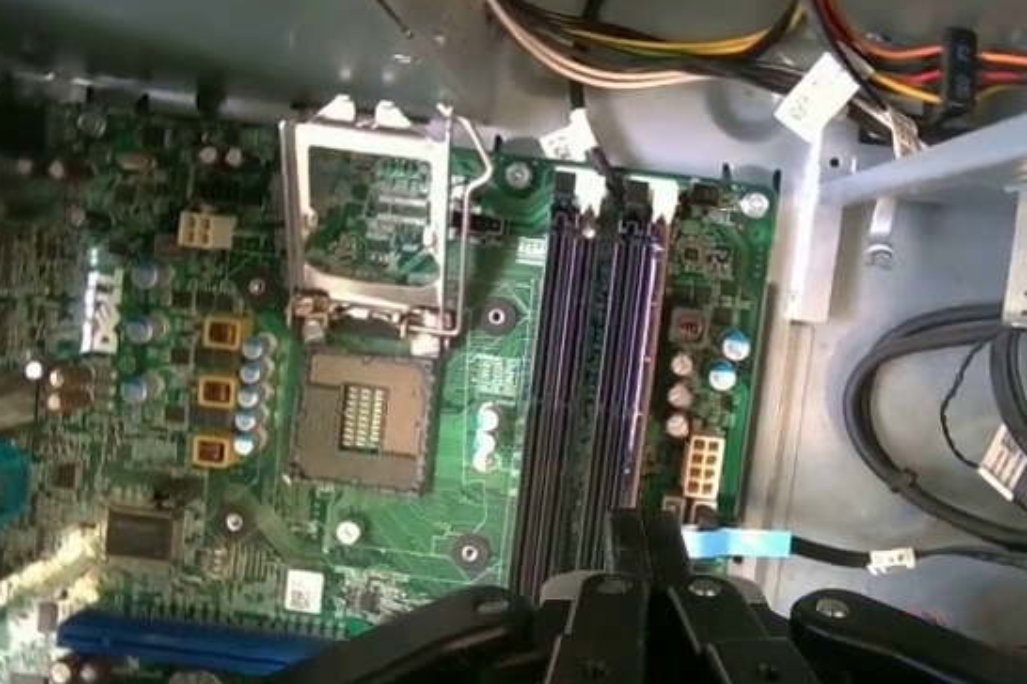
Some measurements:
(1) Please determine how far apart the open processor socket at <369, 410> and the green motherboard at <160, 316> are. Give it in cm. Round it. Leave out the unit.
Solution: 7
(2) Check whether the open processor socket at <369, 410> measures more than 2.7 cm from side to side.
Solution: yes
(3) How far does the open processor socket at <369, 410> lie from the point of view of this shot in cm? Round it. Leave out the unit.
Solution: 23
